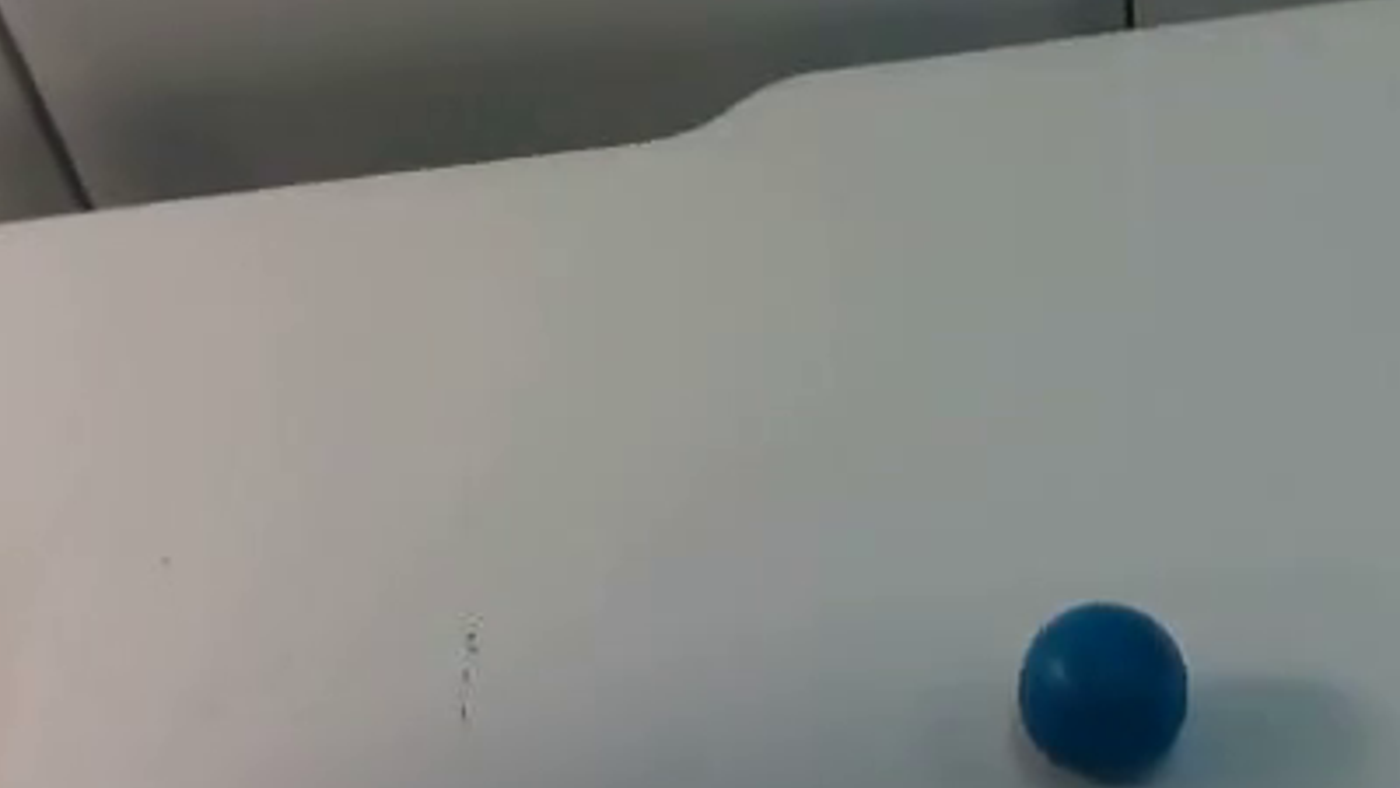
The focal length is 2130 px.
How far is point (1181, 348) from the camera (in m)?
0.644
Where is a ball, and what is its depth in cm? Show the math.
Position in the image: (1104, 691)
Edge pixels: (1076, 774), (1131, 608)
Size in the image = √((1131 - 1076)² + (774 - 608)²) = 175 px
Physical size ≈ 4.3 cm
Distance from the camera = focal length · physical size / size in the image = 2130 · 4.3 / 175 = 52.3 cm
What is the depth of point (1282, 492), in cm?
59.8
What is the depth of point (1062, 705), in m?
0.515
